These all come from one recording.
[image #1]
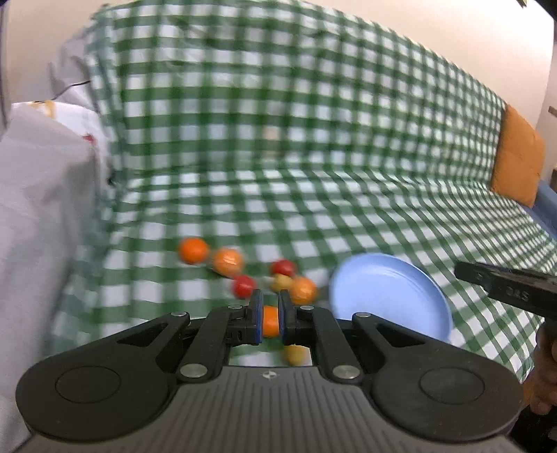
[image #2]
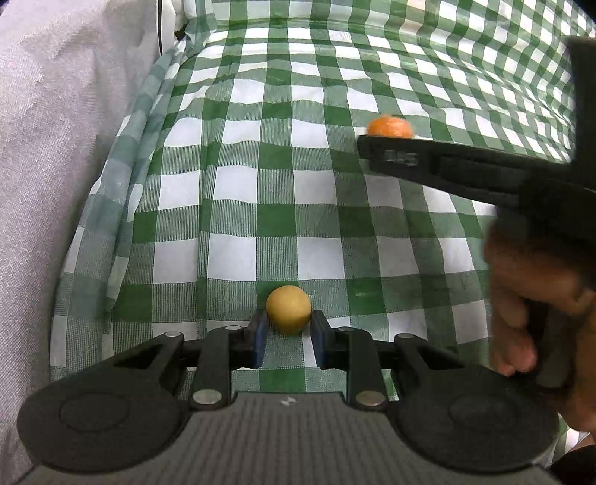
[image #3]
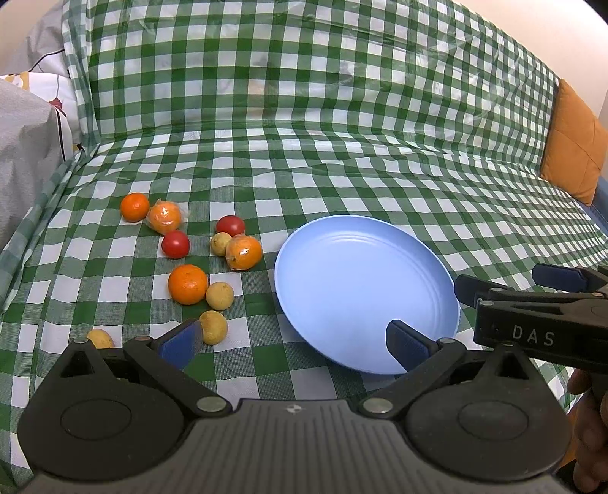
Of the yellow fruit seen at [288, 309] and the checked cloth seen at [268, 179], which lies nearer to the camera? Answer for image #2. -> The yellow fruit.
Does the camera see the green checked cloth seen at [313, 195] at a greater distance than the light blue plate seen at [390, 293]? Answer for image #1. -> Yes.
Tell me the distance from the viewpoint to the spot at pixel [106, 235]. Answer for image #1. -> 36.5 cm.
